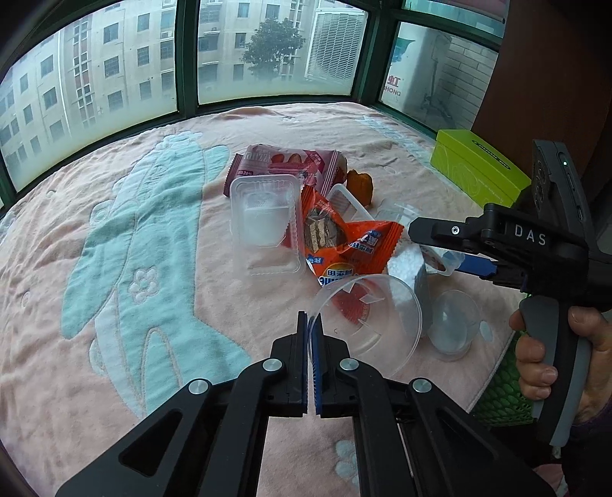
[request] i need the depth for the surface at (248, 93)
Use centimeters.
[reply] About 54.3 centimeters from the camera.
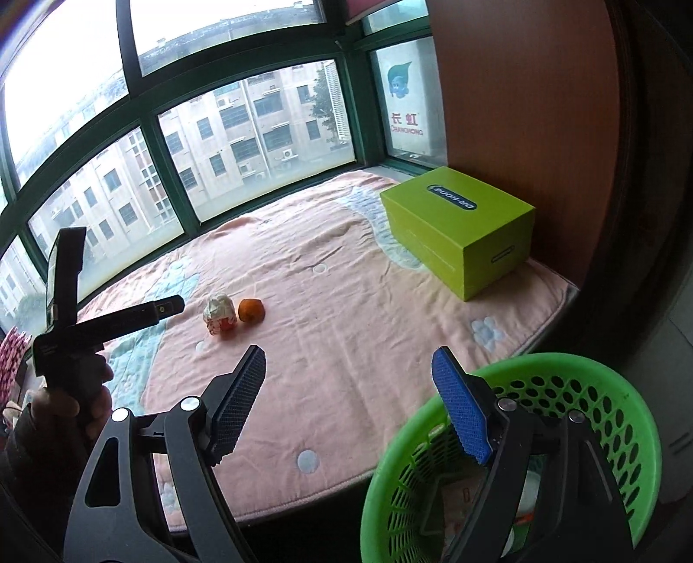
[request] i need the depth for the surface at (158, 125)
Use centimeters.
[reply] About 50.1 centimeters from the camera.
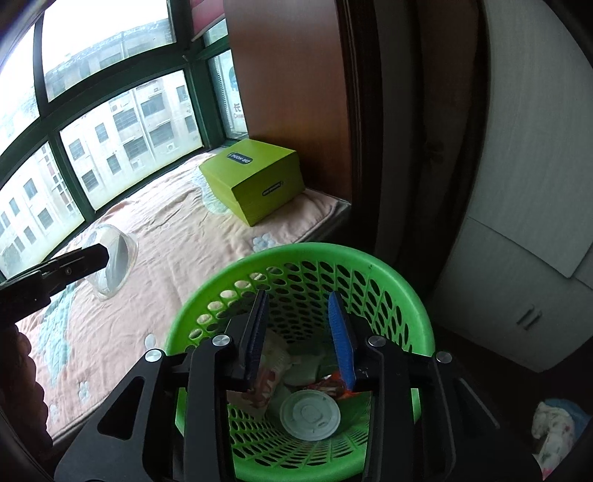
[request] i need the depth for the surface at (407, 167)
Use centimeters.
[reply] About 56.4 centimeters from the camera.
